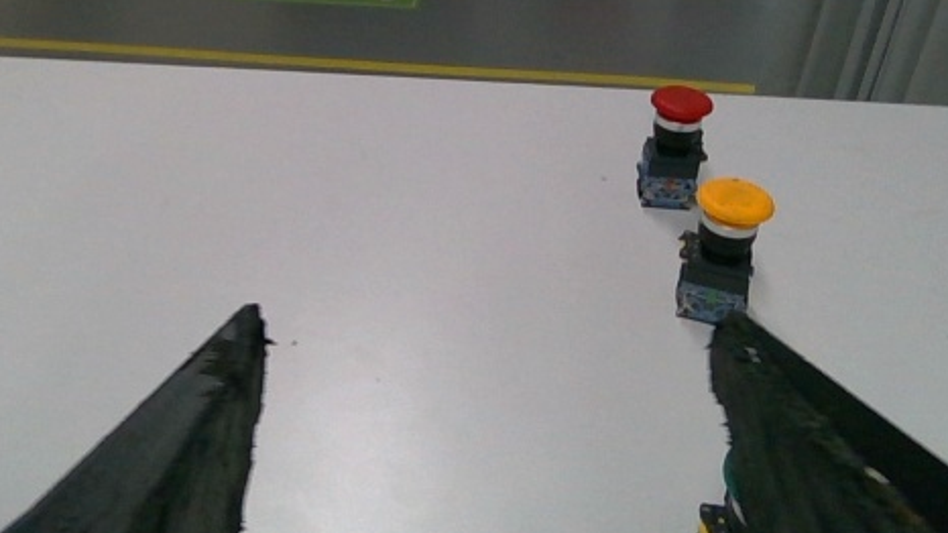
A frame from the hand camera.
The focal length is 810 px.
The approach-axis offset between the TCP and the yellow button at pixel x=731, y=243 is 251 mm.
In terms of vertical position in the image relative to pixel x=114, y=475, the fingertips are further up.
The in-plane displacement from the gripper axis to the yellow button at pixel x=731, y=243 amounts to 152 mm right and 173 mm down.
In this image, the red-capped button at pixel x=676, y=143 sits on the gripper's right.
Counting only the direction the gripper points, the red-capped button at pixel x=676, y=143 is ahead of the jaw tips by 360 mm.
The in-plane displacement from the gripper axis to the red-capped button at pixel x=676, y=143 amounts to 156 mm right and 177 mm down.
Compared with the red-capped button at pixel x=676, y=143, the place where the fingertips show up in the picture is lower.
